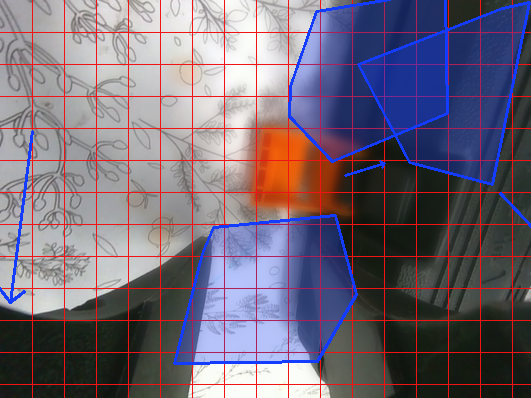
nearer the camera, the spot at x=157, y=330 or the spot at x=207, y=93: The spot at x=157, y=330
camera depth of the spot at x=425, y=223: 12.4 cm
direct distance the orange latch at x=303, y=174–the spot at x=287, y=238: 3.6 cm
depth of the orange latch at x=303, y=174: 16.6 cm
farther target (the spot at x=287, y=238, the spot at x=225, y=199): The spot at x=287, y=238
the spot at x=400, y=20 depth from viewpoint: 12.7 cm
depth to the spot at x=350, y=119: 14.7 cm
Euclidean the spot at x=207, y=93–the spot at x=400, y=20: 8.2 cm
